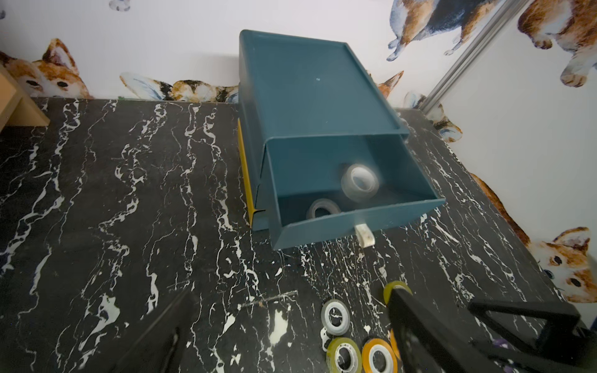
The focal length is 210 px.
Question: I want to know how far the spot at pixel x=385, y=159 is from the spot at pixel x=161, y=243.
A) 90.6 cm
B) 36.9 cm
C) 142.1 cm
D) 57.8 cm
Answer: B

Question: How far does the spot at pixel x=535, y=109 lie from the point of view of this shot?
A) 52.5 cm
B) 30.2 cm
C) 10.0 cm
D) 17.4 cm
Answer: A

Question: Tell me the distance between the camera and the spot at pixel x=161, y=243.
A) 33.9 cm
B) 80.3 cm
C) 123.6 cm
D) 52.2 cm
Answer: A

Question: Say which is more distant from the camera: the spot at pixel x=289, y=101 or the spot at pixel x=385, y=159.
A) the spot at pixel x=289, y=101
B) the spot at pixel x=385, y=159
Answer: B

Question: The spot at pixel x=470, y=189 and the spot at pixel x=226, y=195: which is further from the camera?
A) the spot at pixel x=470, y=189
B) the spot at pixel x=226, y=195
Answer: A

